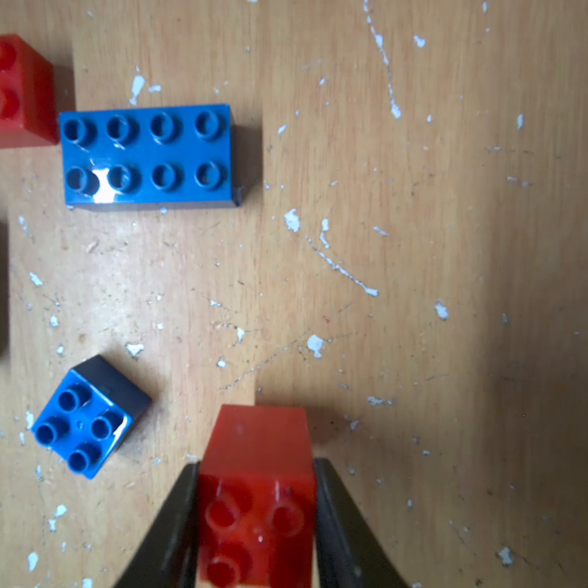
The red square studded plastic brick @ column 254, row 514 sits 11 mm from the gripper's fingertips.
